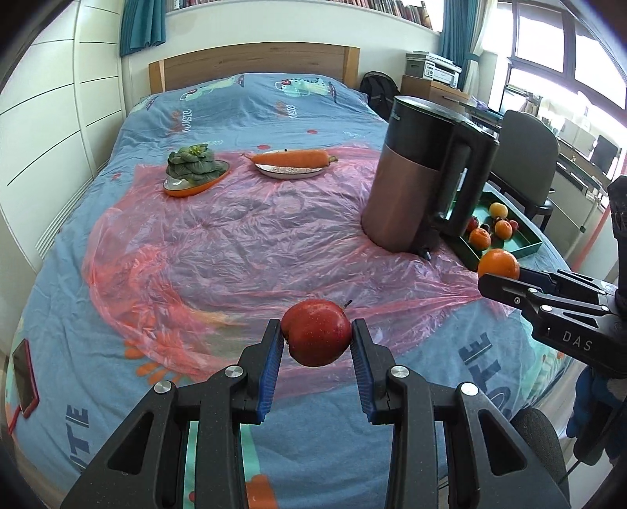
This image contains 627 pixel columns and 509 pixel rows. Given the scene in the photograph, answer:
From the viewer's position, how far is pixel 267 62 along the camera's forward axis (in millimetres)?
1235

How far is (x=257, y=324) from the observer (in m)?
0.271

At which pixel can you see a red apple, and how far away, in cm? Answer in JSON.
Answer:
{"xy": [316, 332], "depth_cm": 10.2}

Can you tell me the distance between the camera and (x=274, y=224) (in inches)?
15.64

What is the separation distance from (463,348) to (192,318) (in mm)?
350

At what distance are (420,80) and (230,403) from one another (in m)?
2.167

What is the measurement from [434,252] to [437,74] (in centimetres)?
194.9

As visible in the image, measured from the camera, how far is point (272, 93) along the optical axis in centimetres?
102.2

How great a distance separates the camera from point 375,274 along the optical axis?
0.328m

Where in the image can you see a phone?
(24, 378)

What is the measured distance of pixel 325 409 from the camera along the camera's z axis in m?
0.208

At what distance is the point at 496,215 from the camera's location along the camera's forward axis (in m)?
0.466

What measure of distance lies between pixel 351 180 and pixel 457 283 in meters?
0.302

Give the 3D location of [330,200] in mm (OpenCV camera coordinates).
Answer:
(29, -121, 442)

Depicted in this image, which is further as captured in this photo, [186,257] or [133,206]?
[133,206]

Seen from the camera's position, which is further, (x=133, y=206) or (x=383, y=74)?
(x=383, y=74)

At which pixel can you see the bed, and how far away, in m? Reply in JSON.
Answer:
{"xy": [243, 106], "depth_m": 0.944}

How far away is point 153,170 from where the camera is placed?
20.33 inches

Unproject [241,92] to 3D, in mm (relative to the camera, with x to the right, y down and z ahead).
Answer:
(-368, -860, 941)

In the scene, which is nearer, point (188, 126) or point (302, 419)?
point (302, 419)
